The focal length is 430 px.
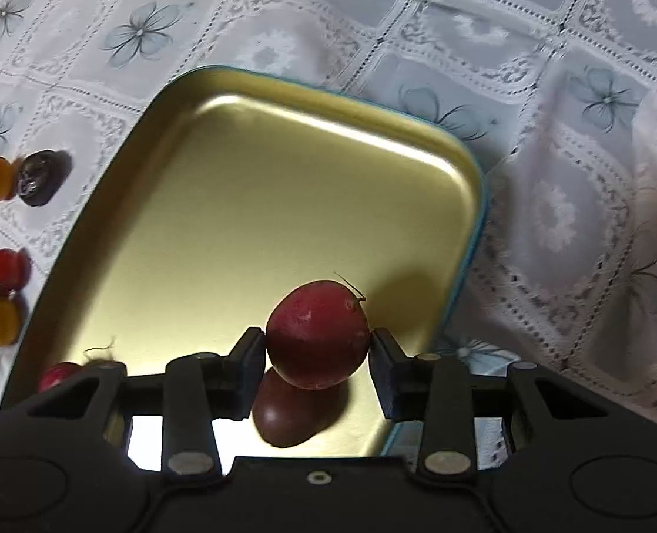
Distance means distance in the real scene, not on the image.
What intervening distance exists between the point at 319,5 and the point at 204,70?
0.11 metres

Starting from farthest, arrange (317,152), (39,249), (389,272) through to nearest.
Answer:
1. (39,249)
2. (317,152)
3. (389,272)

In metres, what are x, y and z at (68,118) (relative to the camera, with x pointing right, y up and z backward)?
(-0.207, 0.114, -0.288)

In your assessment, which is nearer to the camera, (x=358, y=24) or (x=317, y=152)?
(x=317, y=152)

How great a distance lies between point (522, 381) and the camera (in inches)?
3.18

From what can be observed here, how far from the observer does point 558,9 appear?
0.879 ft

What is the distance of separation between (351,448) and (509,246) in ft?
0.45

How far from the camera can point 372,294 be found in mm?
221

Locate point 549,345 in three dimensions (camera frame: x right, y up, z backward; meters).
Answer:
(0.129, -0.048, -0.230)

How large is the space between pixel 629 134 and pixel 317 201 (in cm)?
24.0

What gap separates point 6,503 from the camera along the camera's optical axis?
4.1 cm

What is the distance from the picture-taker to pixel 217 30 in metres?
0.28

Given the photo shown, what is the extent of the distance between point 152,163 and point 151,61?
0.311ft

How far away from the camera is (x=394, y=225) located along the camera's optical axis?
226 millimetres

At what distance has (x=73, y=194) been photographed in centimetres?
26.8

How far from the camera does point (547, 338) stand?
230 mm

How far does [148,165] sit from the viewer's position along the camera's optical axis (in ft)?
0.85

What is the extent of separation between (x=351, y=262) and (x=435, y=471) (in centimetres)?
17.2

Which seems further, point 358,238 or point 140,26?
point 140,26

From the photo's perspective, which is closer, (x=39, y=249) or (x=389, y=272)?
(x=389, y=272)

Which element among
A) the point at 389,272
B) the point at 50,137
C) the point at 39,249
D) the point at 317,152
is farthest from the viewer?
the point at 50,137

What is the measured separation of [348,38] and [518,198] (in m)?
0.16

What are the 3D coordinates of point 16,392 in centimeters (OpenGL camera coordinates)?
(-19.6, -8.5, -21.7)
